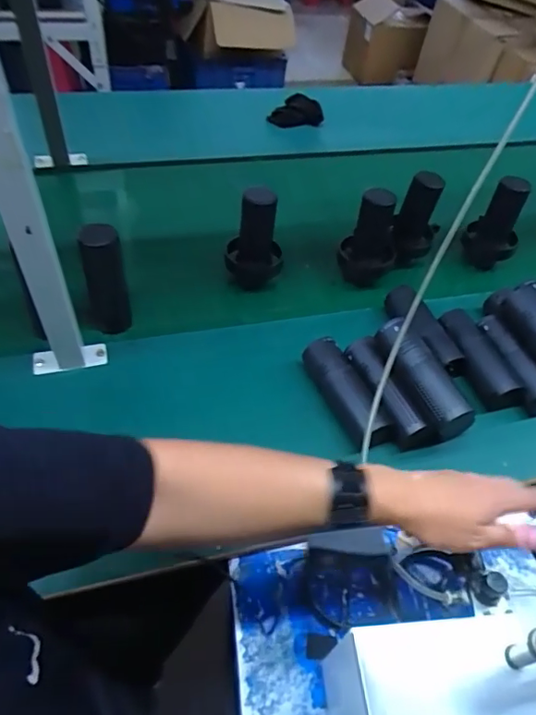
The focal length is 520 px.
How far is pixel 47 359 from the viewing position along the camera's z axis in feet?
2.435

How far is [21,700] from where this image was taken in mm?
306

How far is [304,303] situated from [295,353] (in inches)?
4.96

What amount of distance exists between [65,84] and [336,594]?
5.911 ft

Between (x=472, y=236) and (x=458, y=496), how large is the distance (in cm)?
67.6

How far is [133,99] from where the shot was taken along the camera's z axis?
137.4 centimetres

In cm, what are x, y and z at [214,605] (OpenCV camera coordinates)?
(-11.0, 51.4, 106.7)

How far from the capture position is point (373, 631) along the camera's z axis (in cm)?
43.5

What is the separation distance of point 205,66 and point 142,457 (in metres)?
2.312

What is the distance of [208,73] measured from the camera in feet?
7.564

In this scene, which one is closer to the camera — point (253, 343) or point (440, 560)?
point (440, 560)

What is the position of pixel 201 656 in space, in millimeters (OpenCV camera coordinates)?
(-135, 601, 1036)

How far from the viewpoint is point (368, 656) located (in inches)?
16.60

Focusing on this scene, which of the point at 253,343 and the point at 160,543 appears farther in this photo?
the point at 253,343

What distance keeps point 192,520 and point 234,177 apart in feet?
2.959

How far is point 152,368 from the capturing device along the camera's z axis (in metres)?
0.782

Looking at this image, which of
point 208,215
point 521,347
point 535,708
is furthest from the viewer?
point 208,215

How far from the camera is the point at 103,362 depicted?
2.469 ft

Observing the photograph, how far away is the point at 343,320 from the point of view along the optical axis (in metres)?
0.859

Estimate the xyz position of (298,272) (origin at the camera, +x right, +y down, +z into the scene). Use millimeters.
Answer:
(54, -149, 896)

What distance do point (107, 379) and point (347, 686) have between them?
500 mm

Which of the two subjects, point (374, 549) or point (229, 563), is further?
point (229, 563)

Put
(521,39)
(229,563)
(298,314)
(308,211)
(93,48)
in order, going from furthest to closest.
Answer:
(521,39), (93,48), (308,211), (298,314), (229,563)
